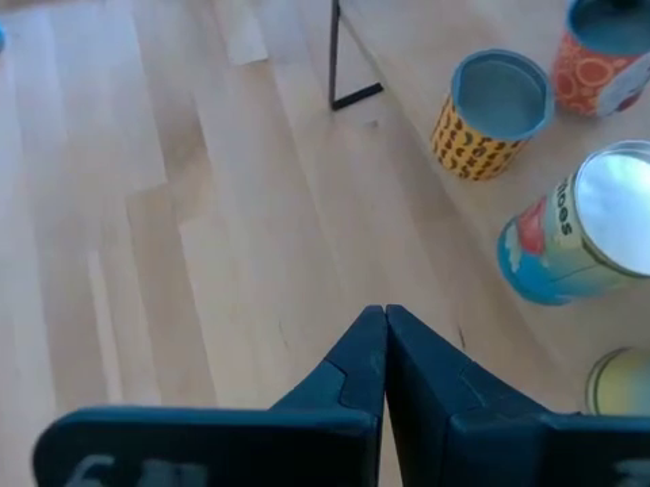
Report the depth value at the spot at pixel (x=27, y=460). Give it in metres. 0.393 metres
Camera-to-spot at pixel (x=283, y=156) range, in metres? 0.481 metres
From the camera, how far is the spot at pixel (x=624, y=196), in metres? 0.208 metres
